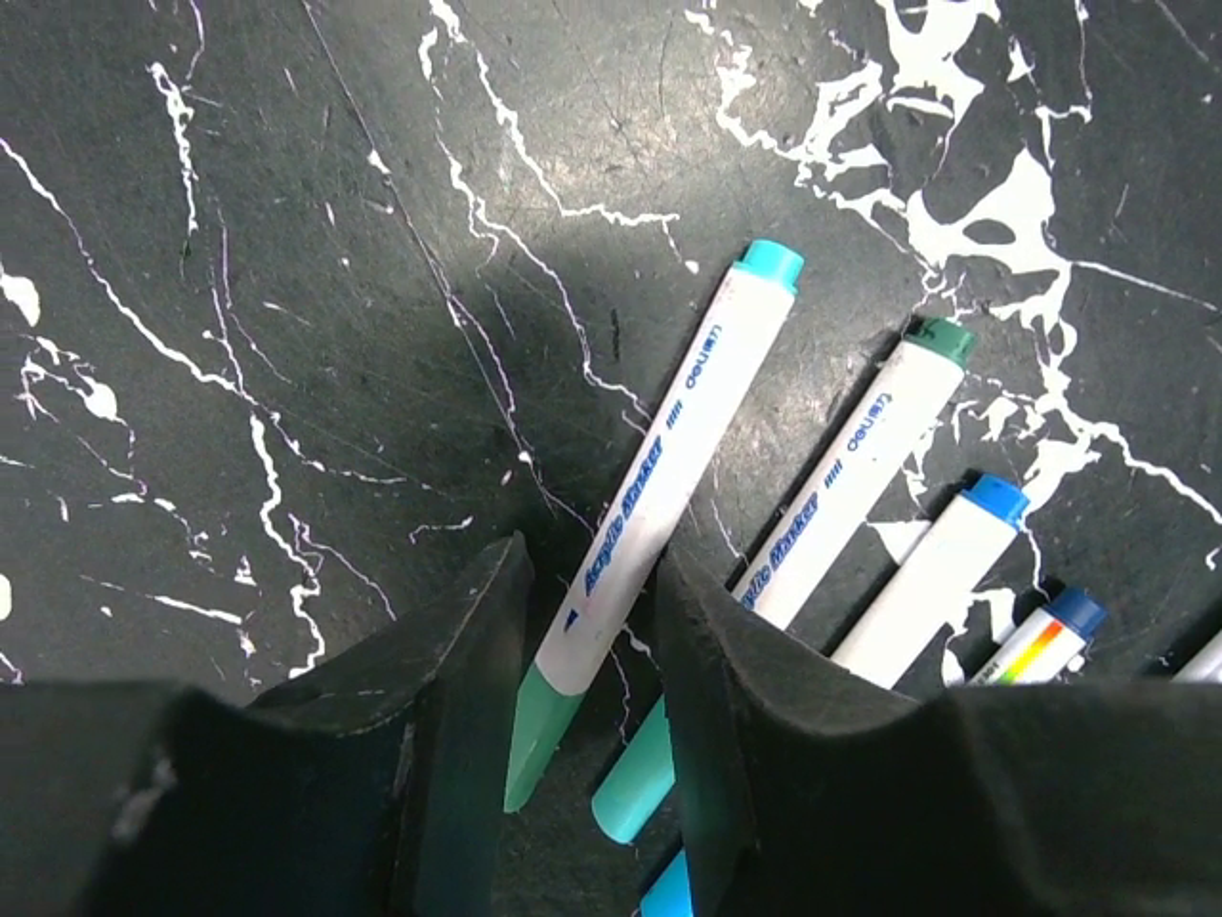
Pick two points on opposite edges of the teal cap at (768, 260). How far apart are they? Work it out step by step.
Actual size ≈ 1.0 cm
Opposite edges: (747, 250), (799, 275)
Size in the image = √((799 - 747)² + (275 - 250)²) = 58 px
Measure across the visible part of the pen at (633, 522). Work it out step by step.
Actual size ≈ 1.3 cm
Opposite edges: (608, 510), (667, 540)
Size in the image = √((667 - 608)² + (540 - 510)²) = 66 px
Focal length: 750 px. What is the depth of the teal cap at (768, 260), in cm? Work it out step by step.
Depth = focal length · actual size / size in the image = 750 · 1.0 / 58 = 12.9 cm
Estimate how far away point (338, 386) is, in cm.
14.0
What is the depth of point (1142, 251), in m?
0.141
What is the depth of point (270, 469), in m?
0.144
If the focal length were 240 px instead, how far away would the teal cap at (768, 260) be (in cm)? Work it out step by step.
Depth = focal length · actual size / size in the image = 240 · 1.0 / 58 = 4.1 cm
